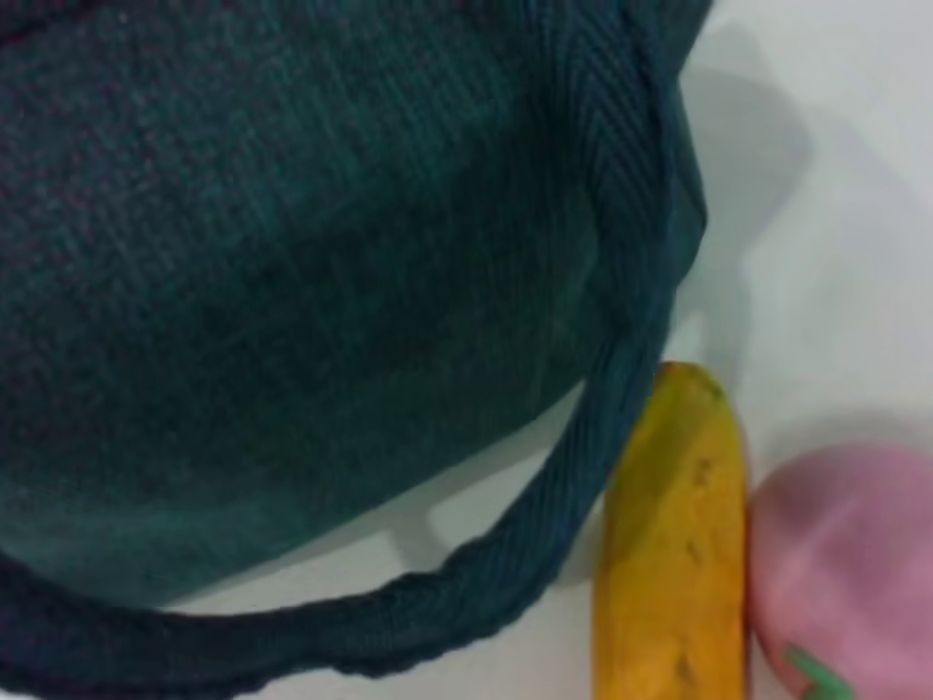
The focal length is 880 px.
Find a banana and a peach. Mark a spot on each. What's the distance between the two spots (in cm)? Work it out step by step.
Banana: pixel (671, 554), depth ≈ 21.9 cm
Peach: pixel (846, 570), depth ≈ 20.3 cm
Difference across the image ≈ 3.6 cm
Depth difference = 21.9 − 20.3 = 1.6 cm
Straight-line distance = √(difference across the image² + depth difference²) = √(3.6² + 1.6²) = 3.9 cm
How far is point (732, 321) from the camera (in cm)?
26.9
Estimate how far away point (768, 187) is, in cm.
28.6
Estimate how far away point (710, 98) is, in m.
0.30
